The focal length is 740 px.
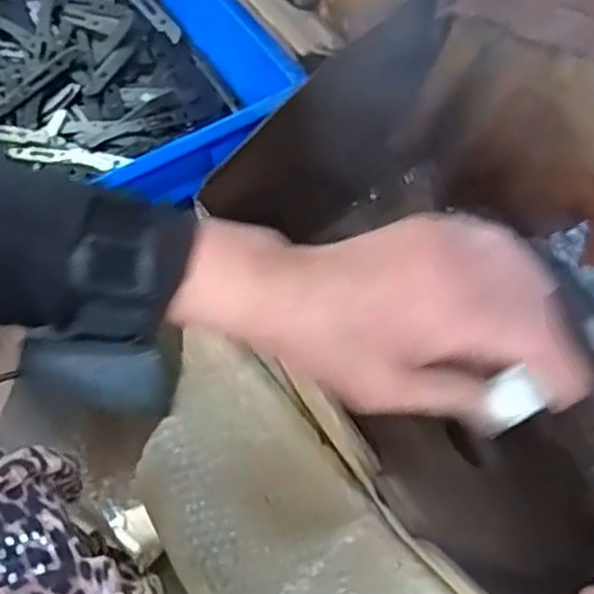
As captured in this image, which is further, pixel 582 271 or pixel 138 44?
pixel 138 44

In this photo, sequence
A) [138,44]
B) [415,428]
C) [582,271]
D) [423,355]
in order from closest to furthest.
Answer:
[423,355], [582,271], [415,428], [138,44]

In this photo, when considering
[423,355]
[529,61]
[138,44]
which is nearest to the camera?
[423,355]

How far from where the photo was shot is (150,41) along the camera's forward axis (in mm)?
741

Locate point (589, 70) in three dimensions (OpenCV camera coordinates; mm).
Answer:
(164, -128, 438)

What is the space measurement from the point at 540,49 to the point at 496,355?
0.810 feet

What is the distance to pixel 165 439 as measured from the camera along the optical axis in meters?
0.649

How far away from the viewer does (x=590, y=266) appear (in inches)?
20.16

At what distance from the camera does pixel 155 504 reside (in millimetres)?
637

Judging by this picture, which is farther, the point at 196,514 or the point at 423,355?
the point at 196,514

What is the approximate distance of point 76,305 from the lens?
31.9 cm

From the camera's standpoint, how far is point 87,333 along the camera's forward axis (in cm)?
32.1

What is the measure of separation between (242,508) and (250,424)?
0.243 feet

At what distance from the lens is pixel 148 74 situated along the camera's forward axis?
74.1 centimetres

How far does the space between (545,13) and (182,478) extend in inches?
17.33

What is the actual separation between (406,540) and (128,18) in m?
0.562

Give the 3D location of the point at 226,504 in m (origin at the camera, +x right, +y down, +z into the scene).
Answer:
(-0.059, 0.170, 0.593)

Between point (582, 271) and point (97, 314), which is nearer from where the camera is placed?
point (97, 314)

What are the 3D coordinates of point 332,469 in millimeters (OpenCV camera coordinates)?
(25, 126, 535)

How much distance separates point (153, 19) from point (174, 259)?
1.673ft

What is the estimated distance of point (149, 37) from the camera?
74.0cm

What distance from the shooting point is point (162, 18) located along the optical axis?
0.743 metres

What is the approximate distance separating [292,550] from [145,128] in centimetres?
40.6
